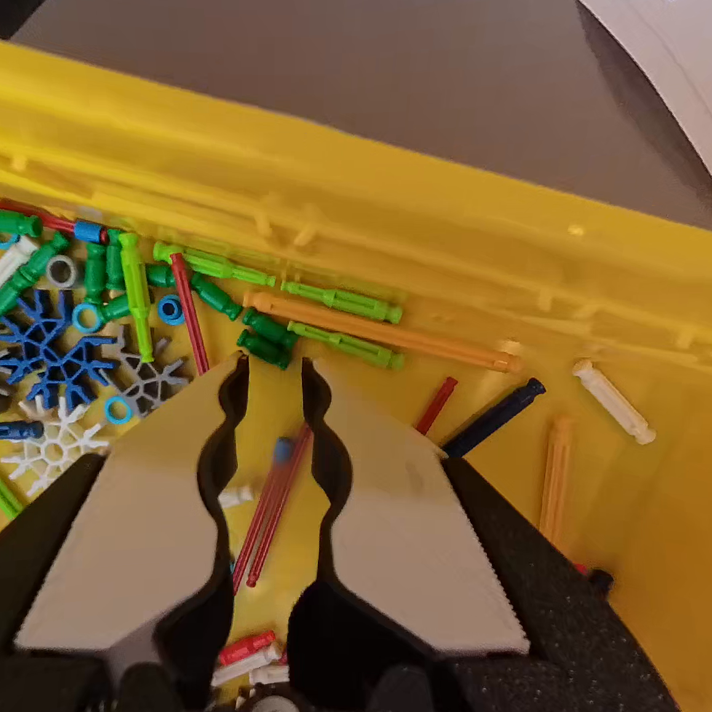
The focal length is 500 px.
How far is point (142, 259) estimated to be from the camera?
143 millimetres

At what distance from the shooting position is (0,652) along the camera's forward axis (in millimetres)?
53

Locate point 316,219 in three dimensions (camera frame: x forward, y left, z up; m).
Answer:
(0.069, 0.006, 0.018)

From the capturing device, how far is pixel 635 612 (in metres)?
0.164

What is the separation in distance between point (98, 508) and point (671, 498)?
16.9 cm

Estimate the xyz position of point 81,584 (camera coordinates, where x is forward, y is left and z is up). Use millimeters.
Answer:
(63, 39, -33)

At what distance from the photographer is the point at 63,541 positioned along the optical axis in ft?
0.226

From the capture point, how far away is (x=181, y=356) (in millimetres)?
153

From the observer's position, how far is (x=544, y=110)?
0.516 feet

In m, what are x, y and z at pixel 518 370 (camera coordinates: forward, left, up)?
(0.161, -0.048, -0.006)

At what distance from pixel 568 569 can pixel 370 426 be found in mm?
45

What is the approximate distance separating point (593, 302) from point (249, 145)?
5.3cm

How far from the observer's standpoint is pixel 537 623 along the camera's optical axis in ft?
0.220

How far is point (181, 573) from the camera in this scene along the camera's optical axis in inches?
2.61

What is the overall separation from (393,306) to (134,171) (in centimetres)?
9.3

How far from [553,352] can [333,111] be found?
0.319 feet

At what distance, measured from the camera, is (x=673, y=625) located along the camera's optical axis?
15.1 cm

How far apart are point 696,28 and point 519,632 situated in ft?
0.541
